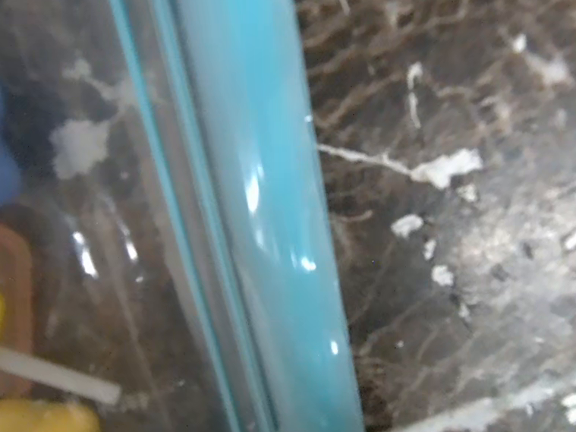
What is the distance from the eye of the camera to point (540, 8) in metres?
0.070

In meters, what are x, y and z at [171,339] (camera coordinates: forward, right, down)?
(0.089, -0.019, 0.020)

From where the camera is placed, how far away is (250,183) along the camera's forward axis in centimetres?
8.0

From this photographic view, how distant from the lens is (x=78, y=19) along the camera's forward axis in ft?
0.243

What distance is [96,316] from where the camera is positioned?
8.8 cm

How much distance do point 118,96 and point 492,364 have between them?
0.074 meters

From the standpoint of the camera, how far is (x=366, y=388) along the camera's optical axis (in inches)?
3.56

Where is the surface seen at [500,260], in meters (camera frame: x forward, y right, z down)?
(0.081, 0.035, 0.007)

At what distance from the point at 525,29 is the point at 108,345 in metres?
0.081

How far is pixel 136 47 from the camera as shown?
0.245 feet

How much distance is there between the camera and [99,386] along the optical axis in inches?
3.60

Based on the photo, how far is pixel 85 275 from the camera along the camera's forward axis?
8.6cm

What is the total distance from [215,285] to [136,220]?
0.016 meters

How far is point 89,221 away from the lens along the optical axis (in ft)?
0.273

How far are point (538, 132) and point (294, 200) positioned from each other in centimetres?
3.9

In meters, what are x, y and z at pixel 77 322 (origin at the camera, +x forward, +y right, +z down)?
(0.089, -0.034, 0.016)

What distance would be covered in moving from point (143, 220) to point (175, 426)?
3.6 centimetres

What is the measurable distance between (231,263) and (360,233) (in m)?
0.021
